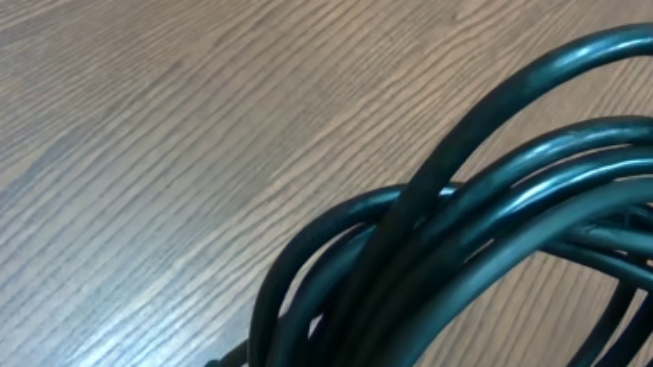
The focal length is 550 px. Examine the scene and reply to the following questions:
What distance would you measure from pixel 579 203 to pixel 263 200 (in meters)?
0.34

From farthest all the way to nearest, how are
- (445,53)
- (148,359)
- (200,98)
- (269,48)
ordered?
1. (445,53)
2. (269,48)
3. (200,98)
4. (148,359)

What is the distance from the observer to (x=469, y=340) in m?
0.39

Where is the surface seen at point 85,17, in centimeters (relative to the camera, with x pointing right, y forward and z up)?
(-18.6, 44.7, 12.7)

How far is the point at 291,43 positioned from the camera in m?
0.49

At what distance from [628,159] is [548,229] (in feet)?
0.07

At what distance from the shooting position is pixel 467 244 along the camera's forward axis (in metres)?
0.09

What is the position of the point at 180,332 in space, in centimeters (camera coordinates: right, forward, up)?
(-9.3, 35.0, -9.5)

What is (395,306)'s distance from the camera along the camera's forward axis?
86 millimetres

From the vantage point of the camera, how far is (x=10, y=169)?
1.232 feet

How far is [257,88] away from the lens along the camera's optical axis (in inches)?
17.93

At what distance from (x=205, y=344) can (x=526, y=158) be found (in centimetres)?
30.3

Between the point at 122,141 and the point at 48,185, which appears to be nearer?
the point at 48,185

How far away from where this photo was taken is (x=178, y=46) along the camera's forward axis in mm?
456

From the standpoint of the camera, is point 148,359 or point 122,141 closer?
point 148,359

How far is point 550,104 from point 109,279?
0.42 m

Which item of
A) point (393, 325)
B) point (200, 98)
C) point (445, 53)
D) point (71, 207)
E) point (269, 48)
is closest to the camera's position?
point (393, 325)

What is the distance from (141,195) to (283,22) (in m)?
0.20

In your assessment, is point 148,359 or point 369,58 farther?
point 369,58

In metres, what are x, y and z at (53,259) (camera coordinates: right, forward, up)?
(-0.171, 0.354, -0.048)

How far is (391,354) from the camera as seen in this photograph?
0.259 ft

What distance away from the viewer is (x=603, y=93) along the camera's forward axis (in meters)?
0.56

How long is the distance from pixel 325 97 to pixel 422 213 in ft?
1.26
